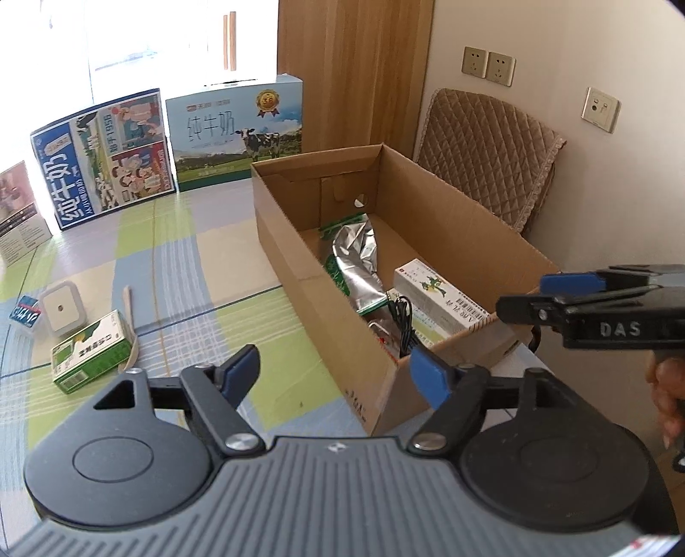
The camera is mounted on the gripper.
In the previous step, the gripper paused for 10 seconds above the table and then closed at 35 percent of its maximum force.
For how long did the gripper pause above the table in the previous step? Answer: The gripper paused for 10 seconds.
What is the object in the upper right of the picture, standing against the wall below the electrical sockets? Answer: A brown quilted chair back
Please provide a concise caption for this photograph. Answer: A gripper approaches an open box of assorted packages on a checked tabletop.
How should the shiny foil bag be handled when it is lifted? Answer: It should be gripped gently yet securely so that the foil is neither punctured nor allowed to slip.
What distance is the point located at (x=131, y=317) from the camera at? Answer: roughly 34.9 centimeters
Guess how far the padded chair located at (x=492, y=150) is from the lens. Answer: roughly 70.2 centimeters
